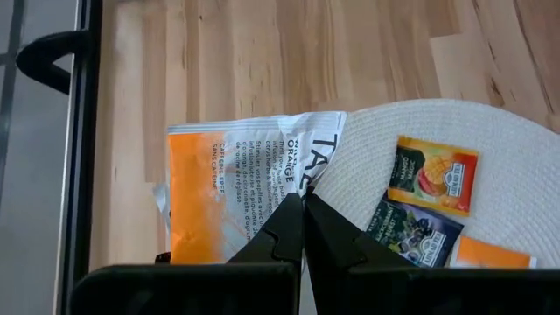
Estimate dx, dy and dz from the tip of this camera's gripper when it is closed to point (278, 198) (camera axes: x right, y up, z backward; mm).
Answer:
(-11, 4, -4)

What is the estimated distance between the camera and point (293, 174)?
0.11 metres

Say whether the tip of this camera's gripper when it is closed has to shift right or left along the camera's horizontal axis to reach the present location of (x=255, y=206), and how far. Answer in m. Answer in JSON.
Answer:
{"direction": "left", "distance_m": 0.021}

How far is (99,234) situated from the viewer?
0.33m

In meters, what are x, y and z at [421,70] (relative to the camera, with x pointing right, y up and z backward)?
(0.149, 0.097, -0.302)

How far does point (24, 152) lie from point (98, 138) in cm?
151.5

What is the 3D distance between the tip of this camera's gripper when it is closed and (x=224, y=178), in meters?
0.04

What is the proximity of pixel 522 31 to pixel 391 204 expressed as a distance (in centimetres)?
22.8

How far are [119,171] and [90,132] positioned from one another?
66mm

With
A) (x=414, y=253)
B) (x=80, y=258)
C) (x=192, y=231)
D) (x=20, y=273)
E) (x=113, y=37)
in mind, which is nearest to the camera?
(x=192, y=231)

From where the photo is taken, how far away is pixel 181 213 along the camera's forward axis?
119mm

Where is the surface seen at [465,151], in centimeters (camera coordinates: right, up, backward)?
(18.1, 0.8, -27.7)

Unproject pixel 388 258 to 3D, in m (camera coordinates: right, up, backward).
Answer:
(0.023, -0.021, -0.061)

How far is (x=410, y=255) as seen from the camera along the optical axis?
267 millimetres

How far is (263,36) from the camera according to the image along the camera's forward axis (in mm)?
342

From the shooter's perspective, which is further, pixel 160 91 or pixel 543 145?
pixel 160 91

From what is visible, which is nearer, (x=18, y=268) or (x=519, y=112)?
(x=519, y=112)

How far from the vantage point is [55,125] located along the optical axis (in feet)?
4.65

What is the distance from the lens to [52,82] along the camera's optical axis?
388 mm

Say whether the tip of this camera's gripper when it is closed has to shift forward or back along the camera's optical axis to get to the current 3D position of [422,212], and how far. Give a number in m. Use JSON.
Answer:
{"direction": "forward", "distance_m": 0.163}

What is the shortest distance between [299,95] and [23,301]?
166.4cm

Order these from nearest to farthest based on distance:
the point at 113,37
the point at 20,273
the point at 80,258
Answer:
1. the point at 80,258
2. the point at 113,37
3. the point at 20,273

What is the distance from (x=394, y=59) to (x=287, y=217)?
0.29 metres

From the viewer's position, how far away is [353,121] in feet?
0.99

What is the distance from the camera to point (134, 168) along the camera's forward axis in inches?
13.33

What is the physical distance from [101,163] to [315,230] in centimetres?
35.3
